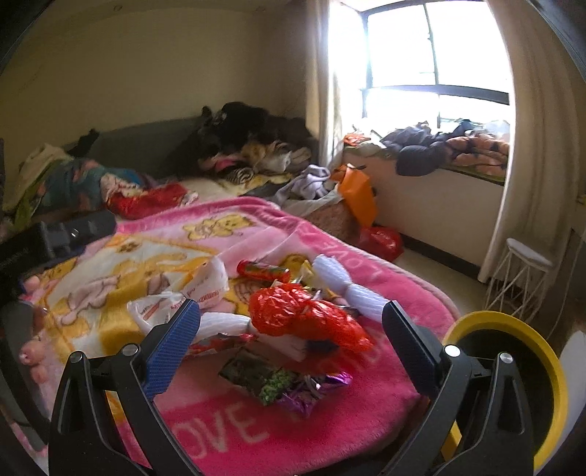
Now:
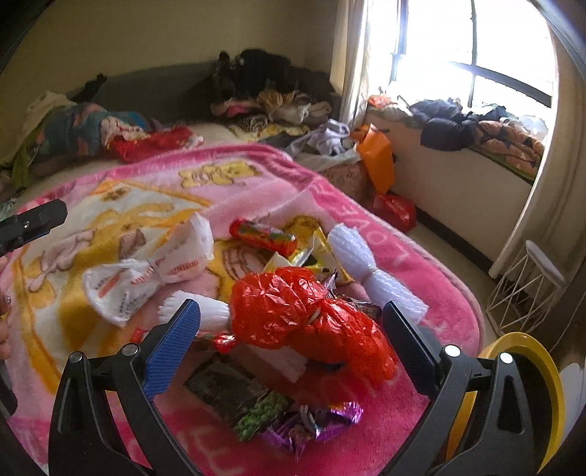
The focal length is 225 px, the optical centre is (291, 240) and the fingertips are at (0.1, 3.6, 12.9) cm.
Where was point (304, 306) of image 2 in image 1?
[297, 303]
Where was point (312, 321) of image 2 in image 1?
[304, 313]
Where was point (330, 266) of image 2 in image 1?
[317, 286]
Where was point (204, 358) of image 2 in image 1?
[233, 353]
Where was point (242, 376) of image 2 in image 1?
[261, 359]
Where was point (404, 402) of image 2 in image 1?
[387, 375]
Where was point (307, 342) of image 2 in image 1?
[302, 327]
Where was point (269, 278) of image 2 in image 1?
[273, 289]
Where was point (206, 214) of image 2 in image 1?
[218, 258]
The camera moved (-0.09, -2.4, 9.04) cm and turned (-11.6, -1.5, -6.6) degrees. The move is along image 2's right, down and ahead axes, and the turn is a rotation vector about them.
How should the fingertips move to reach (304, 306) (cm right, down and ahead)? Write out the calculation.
In image 1: (297, 303)
Lens distortion: small
Without the rotation = (297, 303) rotated by (11.6, 1.5, 6.6) degrees = (298, 257)
Disparity in y = 257 - 306 = -49 px
Pixels from centre = 257 - 240 = 17 px
Depth = (focal length * move down - pixels from centre * move ahead) / disparity = (225 * (-2.4) - 17 * 9.04) / (-49) = (-540 - 153.68) / (-49) = -693.68 / (-49) = 14.2 cm
Right of the camera: about 0.9 cm
Down from the camera: about 4.3 cm
From the fingertips = (right, down, depth) - fingertips = (0.9, 4.3, 14.2) - (0.1, 3.6, 12.9) = (0.8, 0.7, 1.3) cm
Between the fingers? maybe
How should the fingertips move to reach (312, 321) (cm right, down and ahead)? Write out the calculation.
In image 1: (304, 313)
Lens distortion: small
Without the rotation = (304, 313) rotated by (11.6, 1.5, 6.6) degrees = (304, 267)
Disparity in y = 267 - 321 = -54 px
Pixels from centre = 267 - 240 = 27 px
Depth = (focal length * move down - pixels from centre * move ahead) / disparity = (225 * (-2.4) - 27 * 9.04) / (-54) = (-540 - 244.08) / (-54) = -784.08 / (-54) = 14.5 cm
Right of the camera: about 1.4 cm
Down from the camera: about 5.5 cm
From the fingertips = (right, down, depth) - fingertips = (1.4, 5.5, 14.5) - (0.1, 3.6, 12.9) = (1.3, 1.9, 1.6) cm
Between the fingers? no
